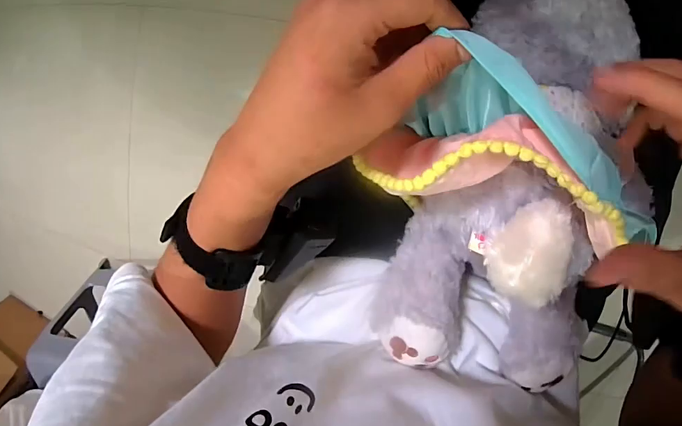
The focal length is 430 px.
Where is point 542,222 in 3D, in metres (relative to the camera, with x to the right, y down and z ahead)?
(0.106, 0.004, 0.208)

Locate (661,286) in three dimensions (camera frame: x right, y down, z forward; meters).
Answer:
(0.133, 0.029, 0.139)

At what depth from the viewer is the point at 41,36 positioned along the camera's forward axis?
94.0 cm

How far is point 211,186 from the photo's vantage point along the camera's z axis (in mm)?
221

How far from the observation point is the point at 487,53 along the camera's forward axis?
0.175 metres

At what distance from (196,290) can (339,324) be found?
11.8cm

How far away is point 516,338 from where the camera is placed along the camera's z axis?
0.286 meters

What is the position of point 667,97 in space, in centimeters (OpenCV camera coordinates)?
(12.6, -4.8, 12.6)

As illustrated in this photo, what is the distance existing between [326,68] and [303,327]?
24.0 cm

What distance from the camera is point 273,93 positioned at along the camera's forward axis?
0.187 meters

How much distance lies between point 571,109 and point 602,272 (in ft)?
0.424

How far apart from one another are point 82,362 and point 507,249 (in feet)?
0.800

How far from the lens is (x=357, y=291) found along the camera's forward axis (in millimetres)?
329

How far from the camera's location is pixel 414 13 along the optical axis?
0.168 m

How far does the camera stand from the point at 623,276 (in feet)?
0.470

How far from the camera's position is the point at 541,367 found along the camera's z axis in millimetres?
270
